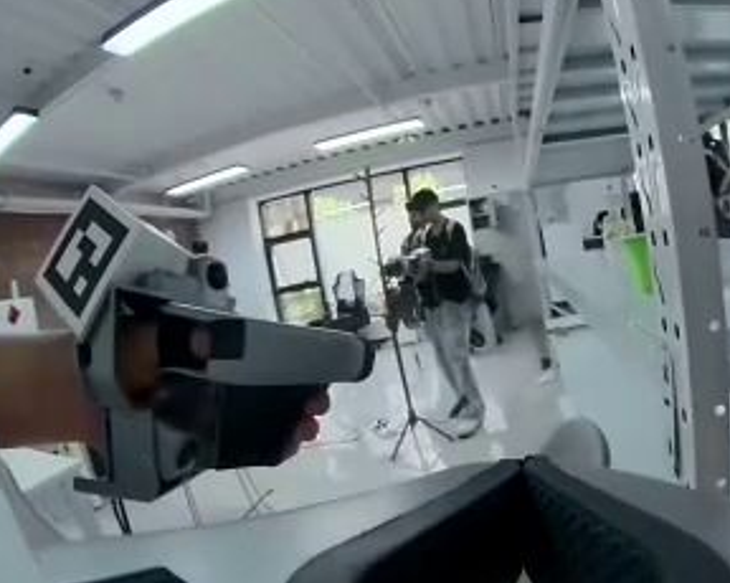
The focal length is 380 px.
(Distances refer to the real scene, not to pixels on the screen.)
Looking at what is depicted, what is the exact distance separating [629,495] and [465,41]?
3.61 metres

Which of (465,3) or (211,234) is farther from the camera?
(211,234)

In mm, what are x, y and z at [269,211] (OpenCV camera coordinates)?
(-1172, -938, 4917)

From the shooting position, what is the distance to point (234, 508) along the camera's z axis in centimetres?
227.2

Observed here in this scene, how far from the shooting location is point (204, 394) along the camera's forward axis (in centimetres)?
22.8

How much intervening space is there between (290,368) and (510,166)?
4.40 metres

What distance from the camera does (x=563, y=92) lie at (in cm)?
66.3

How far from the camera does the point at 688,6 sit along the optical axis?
322 mm

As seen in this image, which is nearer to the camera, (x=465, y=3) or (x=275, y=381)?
(x=275, y=381)

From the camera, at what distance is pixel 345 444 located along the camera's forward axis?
8.972 ft

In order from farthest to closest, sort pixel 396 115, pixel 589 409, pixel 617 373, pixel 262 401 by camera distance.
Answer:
pixel 396 115 → pixel 617 373 → pixel 589 409 → pixel 262 401

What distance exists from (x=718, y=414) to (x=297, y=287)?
480.5cm

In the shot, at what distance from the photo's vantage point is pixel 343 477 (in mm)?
2304

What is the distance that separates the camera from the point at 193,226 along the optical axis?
205.15 inches

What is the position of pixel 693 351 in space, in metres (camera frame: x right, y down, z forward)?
(0.183, 0.040, 0.165)

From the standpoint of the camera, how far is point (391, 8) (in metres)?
2.44

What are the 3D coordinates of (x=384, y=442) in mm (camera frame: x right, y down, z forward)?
(83, 1010, 2610)

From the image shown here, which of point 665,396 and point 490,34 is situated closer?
point 665,396

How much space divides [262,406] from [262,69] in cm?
356.7

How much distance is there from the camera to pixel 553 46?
46.6cm

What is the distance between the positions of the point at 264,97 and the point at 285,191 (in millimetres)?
1319

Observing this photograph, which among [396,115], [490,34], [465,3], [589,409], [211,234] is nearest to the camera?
[589,409]

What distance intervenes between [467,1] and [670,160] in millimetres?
2982
